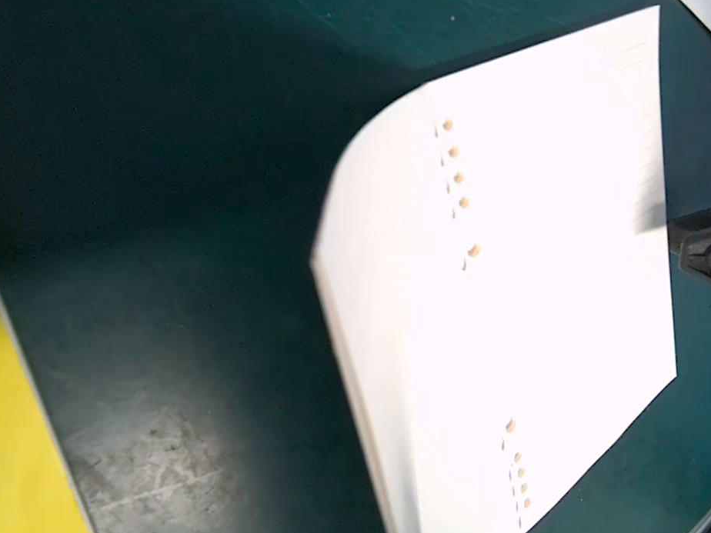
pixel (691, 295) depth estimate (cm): 30.0
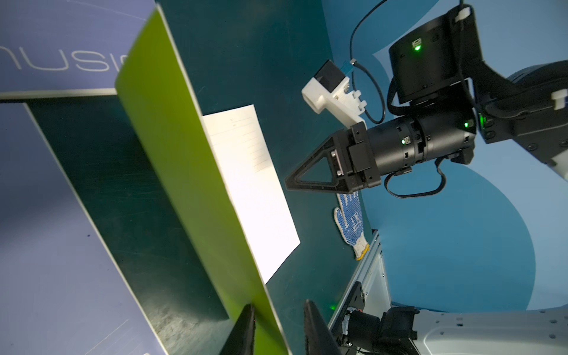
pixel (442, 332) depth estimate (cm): 31.0
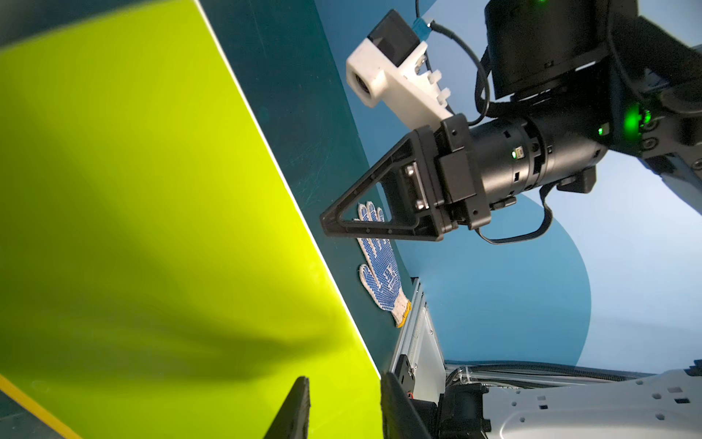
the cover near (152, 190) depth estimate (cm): 6.3
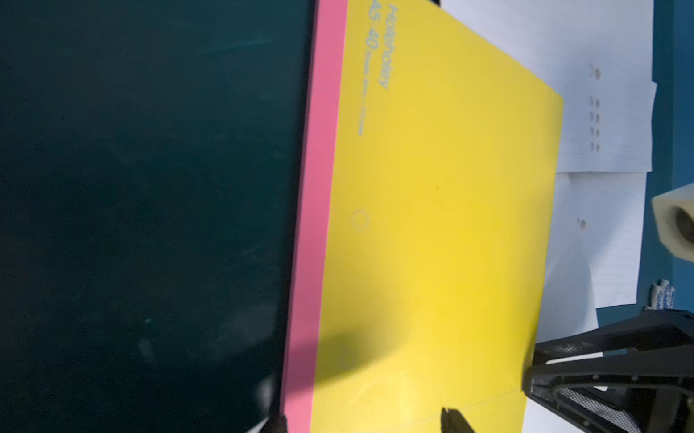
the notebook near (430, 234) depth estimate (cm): 12.8
